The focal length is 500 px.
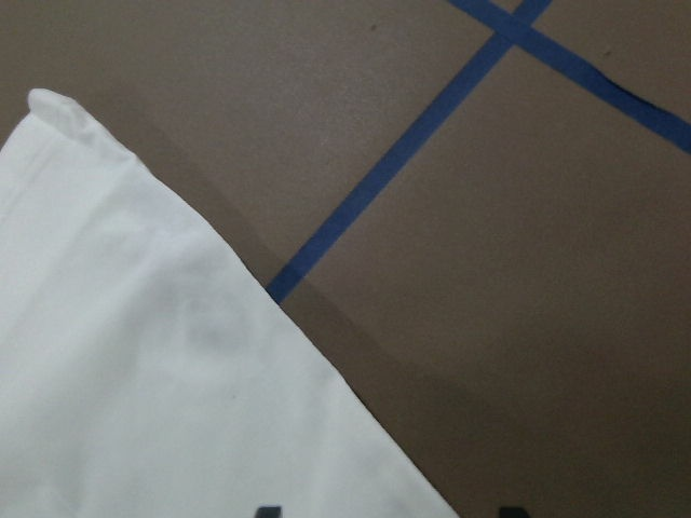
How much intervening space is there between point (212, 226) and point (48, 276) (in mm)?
89

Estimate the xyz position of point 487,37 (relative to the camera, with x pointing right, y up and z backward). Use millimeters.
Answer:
(61, 95, -215)

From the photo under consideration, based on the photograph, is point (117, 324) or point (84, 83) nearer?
point (117, 324)

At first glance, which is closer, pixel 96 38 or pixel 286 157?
pixel 286 157

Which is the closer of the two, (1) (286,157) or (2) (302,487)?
(2) (302,487)

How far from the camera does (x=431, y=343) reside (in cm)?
19.5

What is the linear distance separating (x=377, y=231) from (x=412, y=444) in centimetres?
8.5

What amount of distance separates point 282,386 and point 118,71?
7.44 inches

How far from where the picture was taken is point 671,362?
6.83 inches

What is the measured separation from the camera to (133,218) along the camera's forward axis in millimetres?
237

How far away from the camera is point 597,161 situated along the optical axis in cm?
19.3

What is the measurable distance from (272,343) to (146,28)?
0.184 meters

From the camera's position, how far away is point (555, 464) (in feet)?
0.578

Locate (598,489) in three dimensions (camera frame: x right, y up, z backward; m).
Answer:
(0.087, -0.080, -0.171)

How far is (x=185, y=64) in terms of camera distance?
25.4 cm

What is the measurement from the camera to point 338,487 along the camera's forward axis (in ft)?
0.615

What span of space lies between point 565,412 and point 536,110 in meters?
0.118

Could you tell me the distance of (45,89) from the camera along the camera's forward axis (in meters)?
0.275

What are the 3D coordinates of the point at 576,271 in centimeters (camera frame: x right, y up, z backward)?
(8.6, -0.5, -18.7)

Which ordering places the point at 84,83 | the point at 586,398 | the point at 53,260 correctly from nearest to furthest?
the point at 586,398, the point at 53,260, the point at 84,83

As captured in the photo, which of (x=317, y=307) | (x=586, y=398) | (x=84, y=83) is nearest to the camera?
(x=586, y=398)

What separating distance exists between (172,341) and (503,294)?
14.1 cm

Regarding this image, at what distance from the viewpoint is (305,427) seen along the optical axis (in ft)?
0.644
